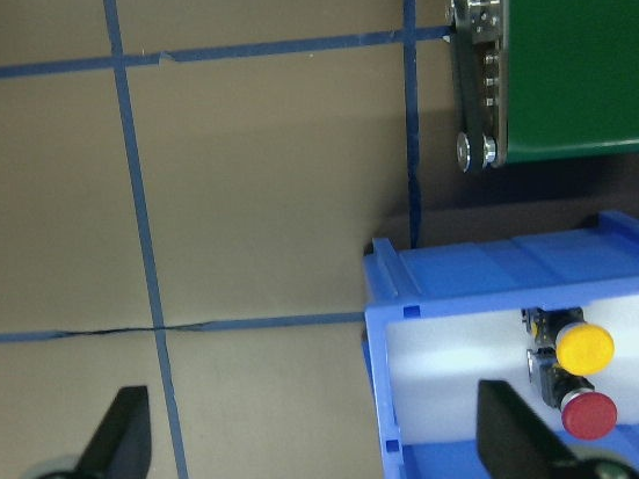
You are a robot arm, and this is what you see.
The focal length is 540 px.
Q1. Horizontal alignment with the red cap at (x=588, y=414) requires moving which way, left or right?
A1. Should be right.

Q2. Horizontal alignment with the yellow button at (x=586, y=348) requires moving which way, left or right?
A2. Should be right.

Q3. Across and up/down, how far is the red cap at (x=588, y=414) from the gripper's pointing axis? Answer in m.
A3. Move the gripper 0.213 meters right and 0.114 meters down.

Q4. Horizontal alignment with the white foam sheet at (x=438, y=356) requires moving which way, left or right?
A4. Should be right.

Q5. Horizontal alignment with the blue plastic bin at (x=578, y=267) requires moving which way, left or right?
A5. Should be right.

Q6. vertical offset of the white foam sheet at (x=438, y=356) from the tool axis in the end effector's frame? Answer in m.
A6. Go 0.104 meters down.

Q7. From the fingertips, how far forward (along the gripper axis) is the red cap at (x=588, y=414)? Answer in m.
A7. Roughly 0.210 meters ahead of the tips.

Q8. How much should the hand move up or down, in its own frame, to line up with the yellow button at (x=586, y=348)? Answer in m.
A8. Move the gripper 0.063 meters down.

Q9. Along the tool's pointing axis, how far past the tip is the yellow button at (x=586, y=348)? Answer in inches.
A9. Approx. 8.0 inches.

